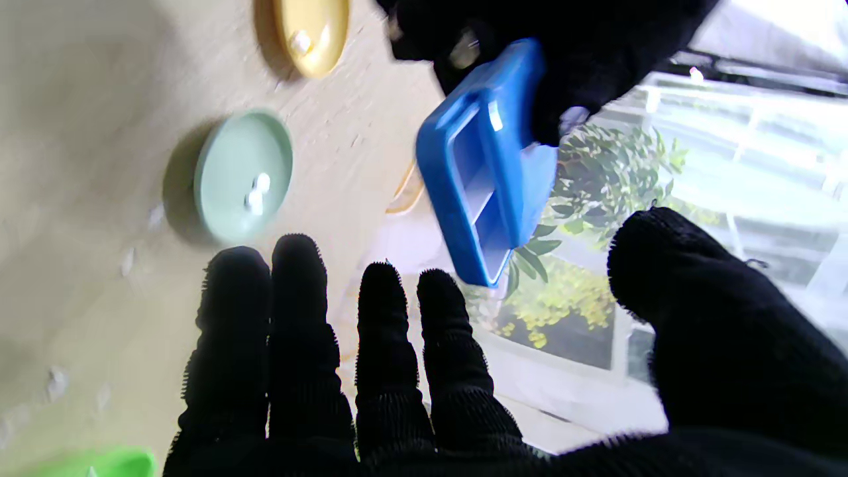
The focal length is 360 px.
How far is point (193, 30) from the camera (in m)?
0.201
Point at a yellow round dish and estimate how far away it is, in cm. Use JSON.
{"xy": [313, 20], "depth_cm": 28.7}
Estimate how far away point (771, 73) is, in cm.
90.2
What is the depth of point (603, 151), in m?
0.731
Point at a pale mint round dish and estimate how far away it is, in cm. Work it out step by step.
Position in the image: (246, 159)
Opposite edges: (223, 243), (262, 111)
Span in the image = √((262 - 223)² + (243 - 111)²) = 138 px
Actual span ≈ 9.5 cm
Distance = focal length × actual span / span in the image = 360 × 9.5 / 138 = 24.8 cm
